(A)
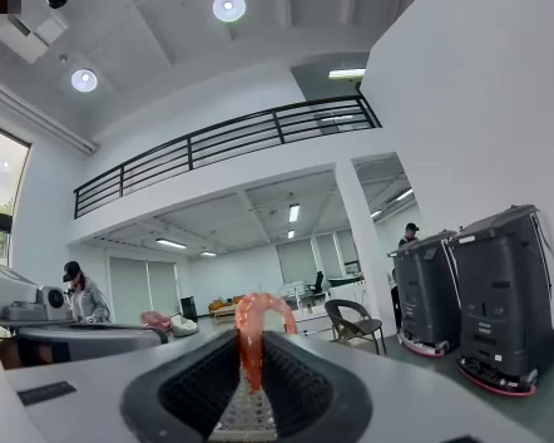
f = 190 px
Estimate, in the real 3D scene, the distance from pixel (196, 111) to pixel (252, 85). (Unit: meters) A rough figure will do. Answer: 1.2m
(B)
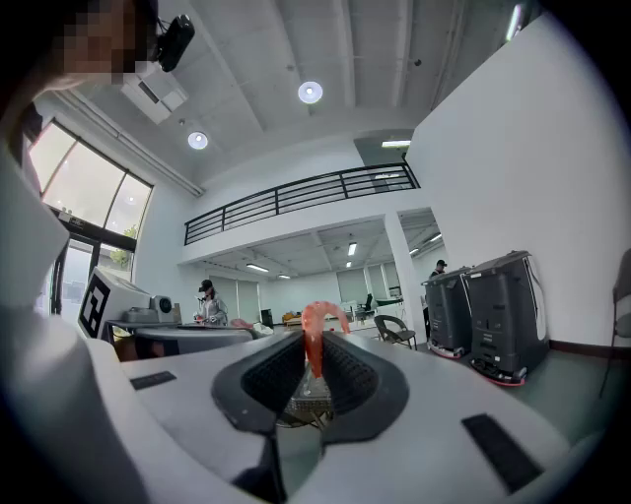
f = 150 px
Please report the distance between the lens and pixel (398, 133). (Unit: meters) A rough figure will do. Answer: 3.1m
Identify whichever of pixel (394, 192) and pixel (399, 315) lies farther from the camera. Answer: pixel (399, 315)
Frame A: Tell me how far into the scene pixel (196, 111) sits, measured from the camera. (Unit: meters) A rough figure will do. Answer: 3.1m
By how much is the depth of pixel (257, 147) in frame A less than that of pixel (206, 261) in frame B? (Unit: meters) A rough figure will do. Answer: 1.2m
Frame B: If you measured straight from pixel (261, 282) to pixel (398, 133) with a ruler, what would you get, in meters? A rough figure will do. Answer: 7.6m
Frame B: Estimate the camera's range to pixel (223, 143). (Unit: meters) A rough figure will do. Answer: 3.1m
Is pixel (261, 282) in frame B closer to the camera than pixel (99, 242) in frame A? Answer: no
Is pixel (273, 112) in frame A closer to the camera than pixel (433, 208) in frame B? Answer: no
